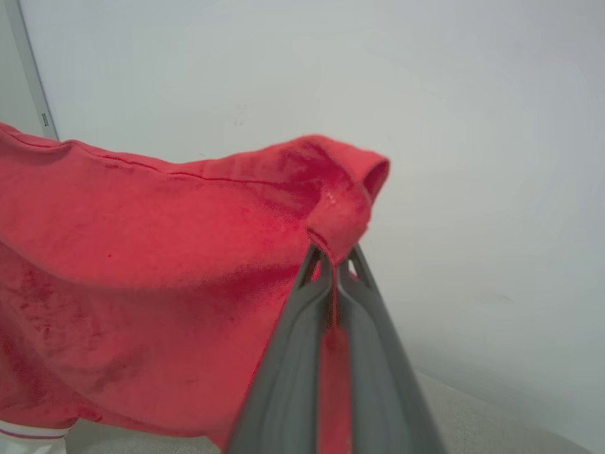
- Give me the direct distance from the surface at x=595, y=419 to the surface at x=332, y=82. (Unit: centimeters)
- 74.0 centimeters
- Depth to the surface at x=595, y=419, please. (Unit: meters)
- 0.475 meters
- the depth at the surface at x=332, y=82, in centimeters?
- 50.1 centimeters
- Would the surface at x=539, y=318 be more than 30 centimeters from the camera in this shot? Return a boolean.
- True
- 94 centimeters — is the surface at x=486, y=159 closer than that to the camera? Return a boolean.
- True
